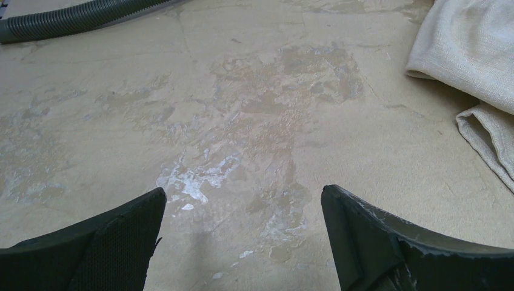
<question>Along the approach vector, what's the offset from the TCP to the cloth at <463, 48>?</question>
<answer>129 mm</answer>
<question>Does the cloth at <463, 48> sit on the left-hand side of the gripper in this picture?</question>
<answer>no</answer>
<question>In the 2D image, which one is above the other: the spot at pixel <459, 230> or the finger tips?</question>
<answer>the finger tips</answer>
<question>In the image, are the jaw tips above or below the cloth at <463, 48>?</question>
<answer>below</answer>
